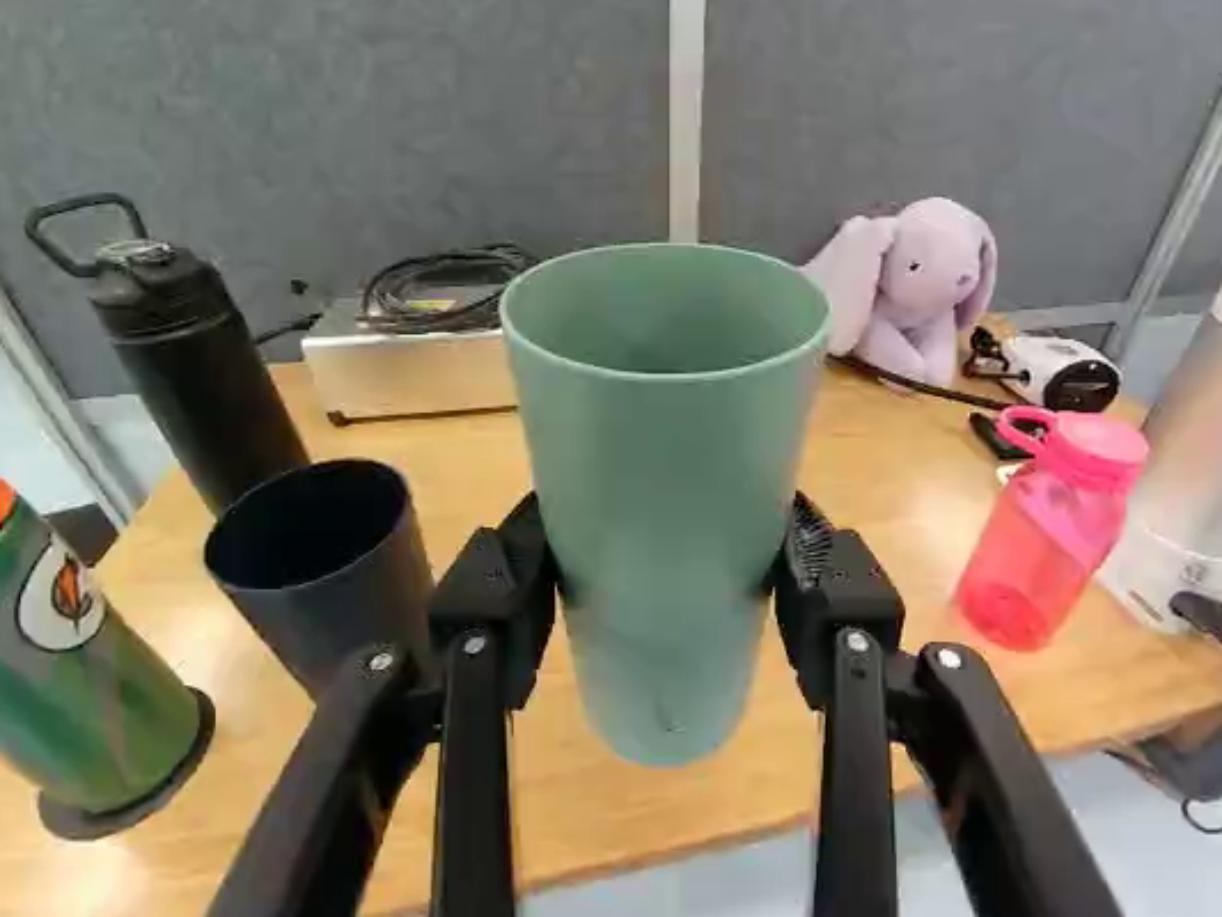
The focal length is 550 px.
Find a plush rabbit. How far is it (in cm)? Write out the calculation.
Pixel: (915, 292)
Opposite edges: (872, 364), (920, 199)
Span in the image = sqrt((920 - 872)^2 + (364 - 199)^2) = 172 px
True span ≈ 19.0 cm
Distance = focal length * true span / span in the image = 550 * 19.0 / 172 = 60.8 cm
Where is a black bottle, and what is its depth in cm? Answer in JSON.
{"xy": [202, 365], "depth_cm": 34.2}
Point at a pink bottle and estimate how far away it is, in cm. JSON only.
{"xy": [1051, 526], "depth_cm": 33.3}
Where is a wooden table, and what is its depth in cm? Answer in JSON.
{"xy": [952, 695], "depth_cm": 11.0}
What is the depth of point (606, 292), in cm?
15.7
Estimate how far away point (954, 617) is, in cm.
41.1
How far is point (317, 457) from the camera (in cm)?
54.8
